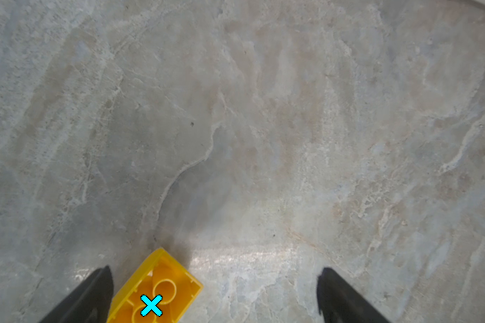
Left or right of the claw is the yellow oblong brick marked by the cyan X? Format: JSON {"result": "left"}
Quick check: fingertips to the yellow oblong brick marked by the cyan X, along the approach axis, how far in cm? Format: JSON {"result_cm": 1.9}
